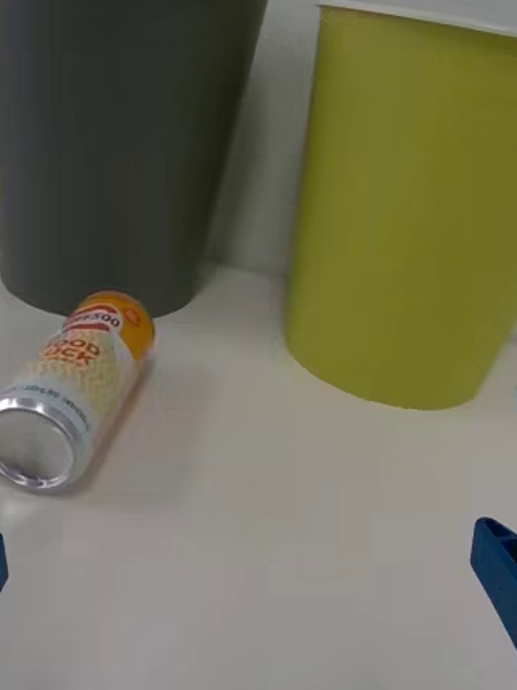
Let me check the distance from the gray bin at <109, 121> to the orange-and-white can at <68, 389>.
18.2 cm

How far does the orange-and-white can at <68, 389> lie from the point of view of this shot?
29.1 cm

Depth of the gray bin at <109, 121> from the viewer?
38.3 cm

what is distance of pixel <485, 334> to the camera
41.1 cm

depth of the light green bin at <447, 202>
35.5 cm

